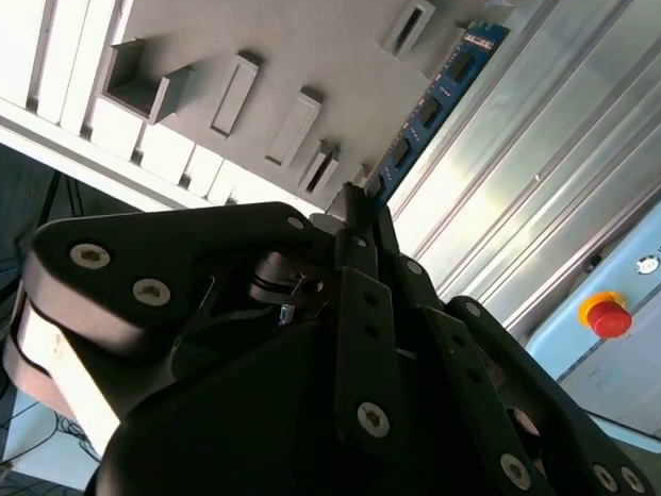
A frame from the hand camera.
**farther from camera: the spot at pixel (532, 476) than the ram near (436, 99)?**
no

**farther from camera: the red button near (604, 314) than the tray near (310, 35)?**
yes

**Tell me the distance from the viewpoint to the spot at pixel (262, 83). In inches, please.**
11.3 inches

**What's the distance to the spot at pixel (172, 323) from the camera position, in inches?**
2.8 inches

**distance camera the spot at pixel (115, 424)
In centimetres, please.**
6.4 centimetres

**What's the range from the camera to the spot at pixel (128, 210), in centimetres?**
127.2 centimetres

